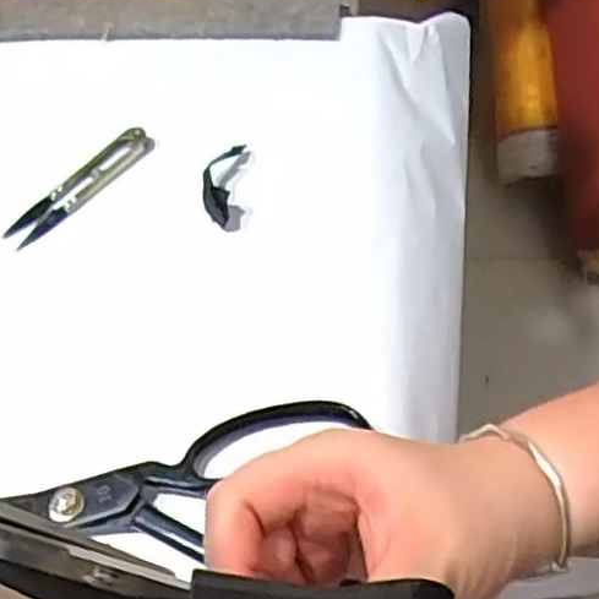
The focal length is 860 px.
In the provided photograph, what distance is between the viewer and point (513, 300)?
1.31 meters

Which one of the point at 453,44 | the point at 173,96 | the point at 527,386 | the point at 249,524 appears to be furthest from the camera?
the point at 527,386

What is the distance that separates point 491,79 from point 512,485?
1.15m

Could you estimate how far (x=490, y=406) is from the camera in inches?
49.84

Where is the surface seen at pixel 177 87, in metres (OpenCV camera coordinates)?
(-0.078, -0.135, 0.543)

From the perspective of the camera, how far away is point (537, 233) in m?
1.35

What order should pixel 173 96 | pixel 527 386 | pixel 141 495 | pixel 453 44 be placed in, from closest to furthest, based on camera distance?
pixel 141 495 → pixel 173 96 → pixel 453 44 → pixel 527 386

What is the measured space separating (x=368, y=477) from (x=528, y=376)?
41.40 inches

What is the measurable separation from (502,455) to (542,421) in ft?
0.11

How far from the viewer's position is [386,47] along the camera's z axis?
558 millimetres

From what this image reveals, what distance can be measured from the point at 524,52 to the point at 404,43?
81.2 centimetres

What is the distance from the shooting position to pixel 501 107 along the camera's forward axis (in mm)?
1376

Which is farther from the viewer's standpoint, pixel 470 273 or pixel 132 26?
pixel 470 273

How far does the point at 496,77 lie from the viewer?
53.68 inches

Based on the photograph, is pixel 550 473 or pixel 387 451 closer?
pixel 387 451

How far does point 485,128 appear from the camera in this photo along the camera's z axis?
139.0 centimetres

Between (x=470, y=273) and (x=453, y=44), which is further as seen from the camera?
(x=470, y=273)

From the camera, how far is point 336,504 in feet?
0.98

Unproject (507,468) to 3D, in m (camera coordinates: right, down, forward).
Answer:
(0.078, 0.064, 0.329)

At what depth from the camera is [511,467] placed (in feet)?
1.08

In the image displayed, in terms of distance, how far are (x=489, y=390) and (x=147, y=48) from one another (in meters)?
0.86

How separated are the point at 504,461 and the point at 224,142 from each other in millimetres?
273

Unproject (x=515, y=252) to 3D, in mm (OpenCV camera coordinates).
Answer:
(328, -71, 1333)
